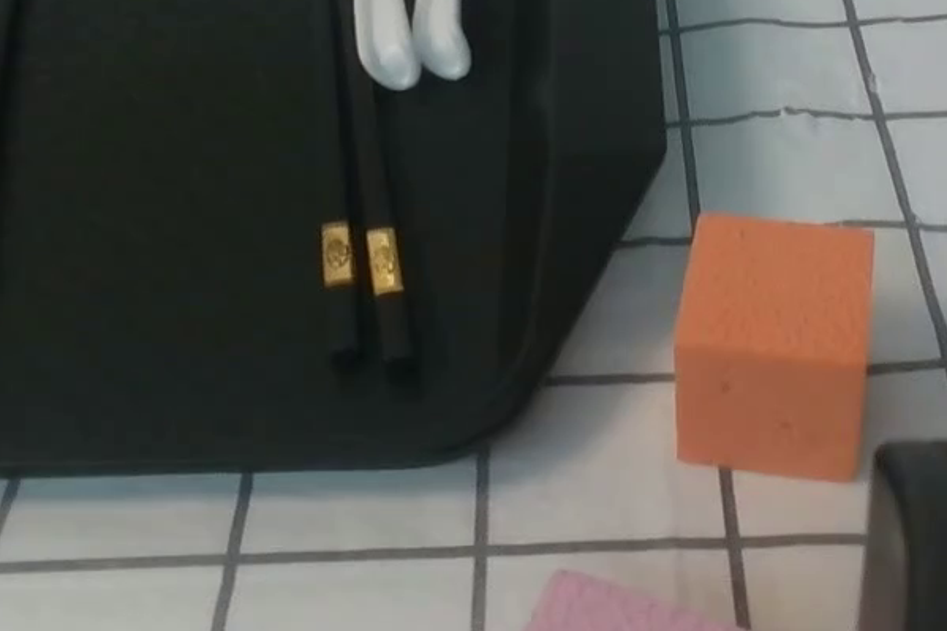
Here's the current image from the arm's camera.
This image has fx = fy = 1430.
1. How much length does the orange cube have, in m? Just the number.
0.049
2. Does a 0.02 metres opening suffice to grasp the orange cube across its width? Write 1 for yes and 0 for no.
0
